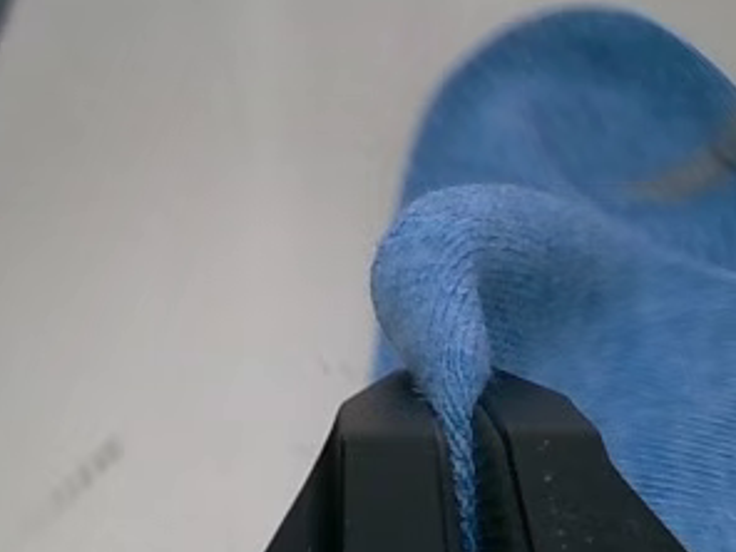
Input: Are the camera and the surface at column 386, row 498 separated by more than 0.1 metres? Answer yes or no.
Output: No.
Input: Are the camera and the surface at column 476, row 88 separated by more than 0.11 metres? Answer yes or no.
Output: Yes.
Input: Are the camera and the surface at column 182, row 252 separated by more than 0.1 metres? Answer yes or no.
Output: Yes.
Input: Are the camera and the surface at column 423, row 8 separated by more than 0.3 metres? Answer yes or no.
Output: No.
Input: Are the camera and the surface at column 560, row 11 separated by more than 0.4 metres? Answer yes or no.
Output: No.
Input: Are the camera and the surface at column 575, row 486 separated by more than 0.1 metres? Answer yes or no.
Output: No.
